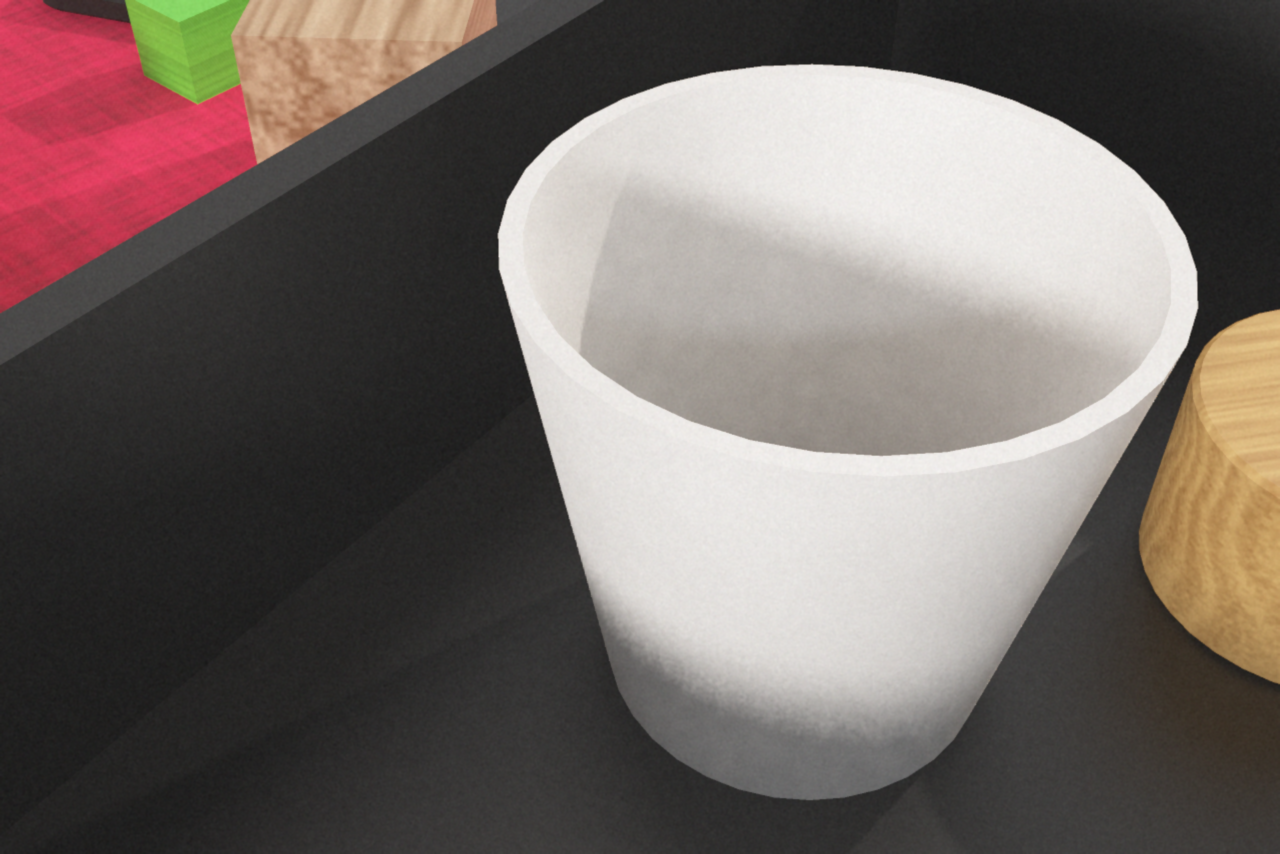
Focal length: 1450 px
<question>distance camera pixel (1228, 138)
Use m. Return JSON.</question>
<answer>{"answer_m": 0.312}</answer>
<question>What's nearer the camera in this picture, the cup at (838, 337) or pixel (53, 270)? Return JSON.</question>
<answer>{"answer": "cup at (838, 337)"}</answer>
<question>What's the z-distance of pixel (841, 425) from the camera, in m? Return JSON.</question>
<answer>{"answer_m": 0.242}</answer>
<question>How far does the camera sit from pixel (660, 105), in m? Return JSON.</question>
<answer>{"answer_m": 0.206}</answer>
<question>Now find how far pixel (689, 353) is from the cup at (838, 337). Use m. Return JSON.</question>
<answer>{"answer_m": 0.025}</answer>
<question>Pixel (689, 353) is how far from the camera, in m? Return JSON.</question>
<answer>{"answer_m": 0.230}</answer>
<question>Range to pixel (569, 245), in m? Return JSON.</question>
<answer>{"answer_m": 0.200}</answer>
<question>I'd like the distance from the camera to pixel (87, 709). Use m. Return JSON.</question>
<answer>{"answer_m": 0.212}</answer>
